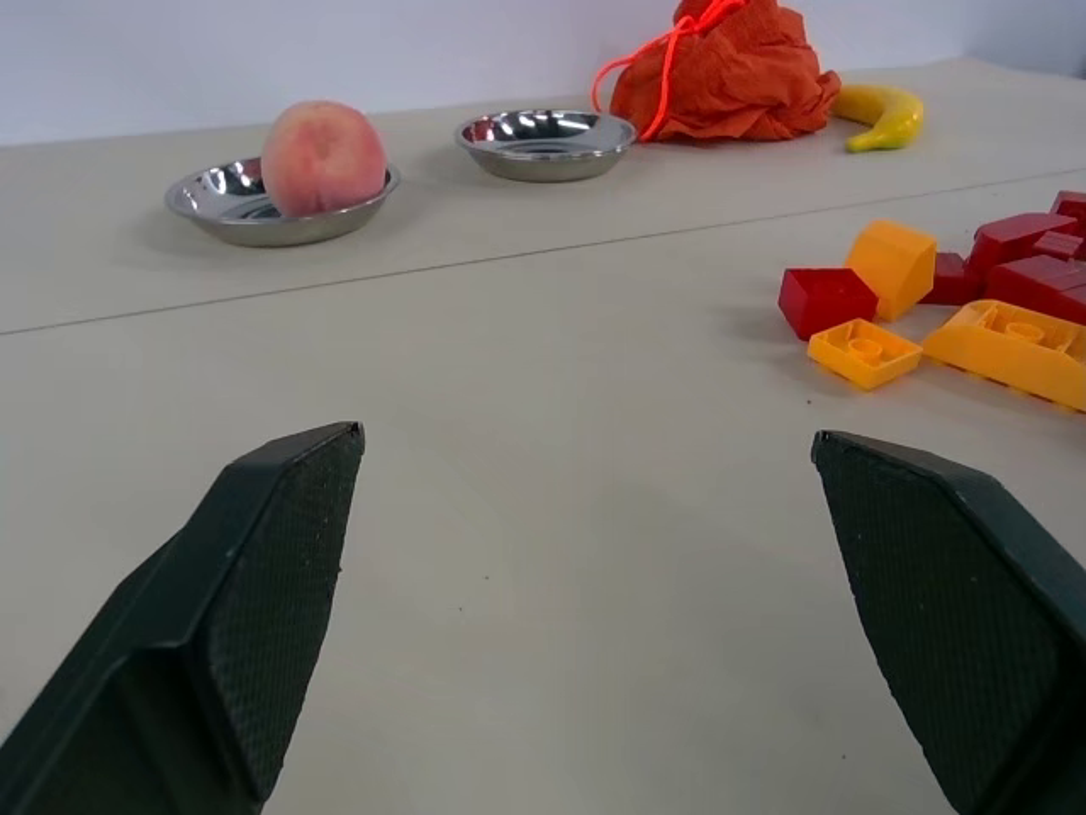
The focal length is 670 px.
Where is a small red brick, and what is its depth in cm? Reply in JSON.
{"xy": [820, 297], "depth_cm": 28.7}
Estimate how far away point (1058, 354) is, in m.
0.25
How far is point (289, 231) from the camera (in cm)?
39.1
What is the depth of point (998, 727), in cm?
6.4
